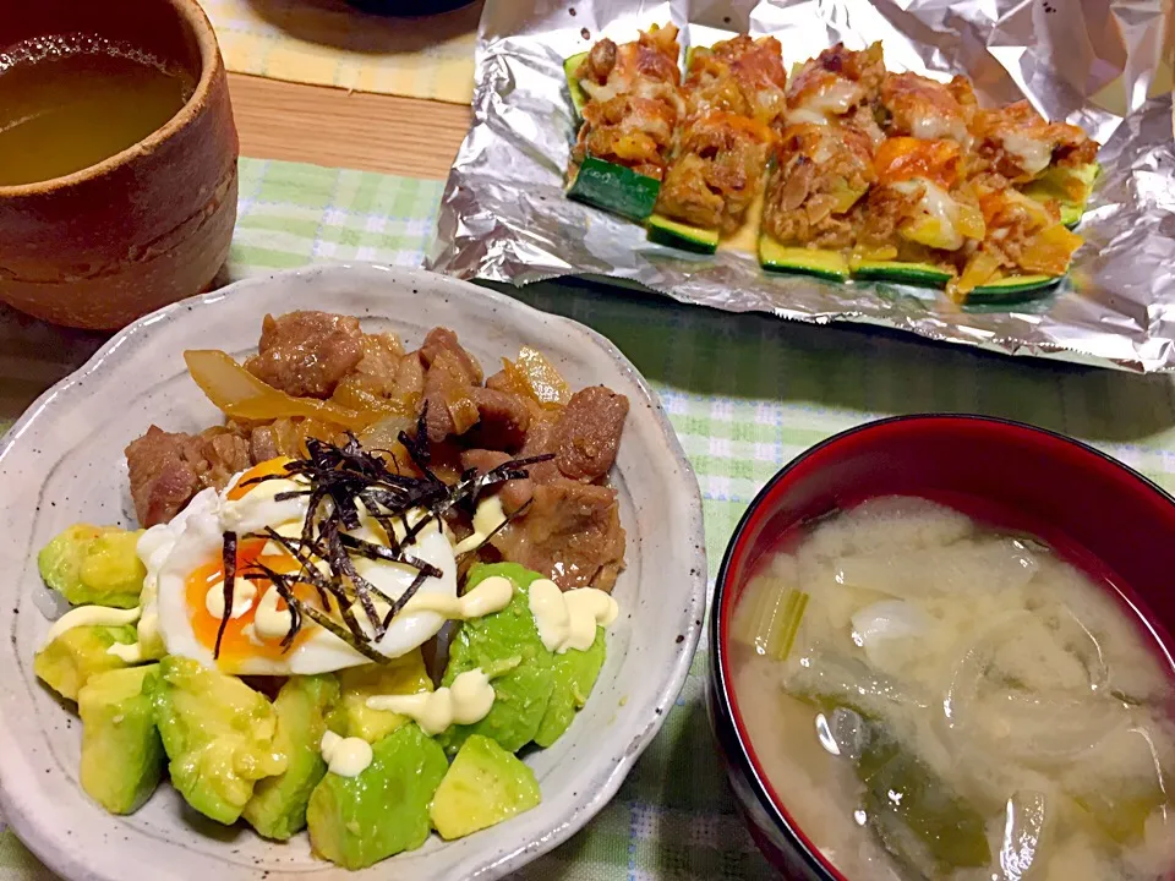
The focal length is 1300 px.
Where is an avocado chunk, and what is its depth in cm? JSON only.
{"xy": [504, 654], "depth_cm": 24.4}
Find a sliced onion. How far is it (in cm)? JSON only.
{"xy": [887, 623], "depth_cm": 24.7}
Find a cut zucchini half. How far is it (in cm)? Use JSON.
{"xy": [902, 273], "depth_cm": 38.5}
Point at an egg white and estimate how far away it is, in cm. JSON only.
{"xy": [283, 516], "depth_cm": 25.2}
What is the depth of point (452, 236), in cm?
36.5
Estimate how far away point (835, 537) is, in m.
0.26
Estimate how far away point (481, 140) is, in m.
0.40
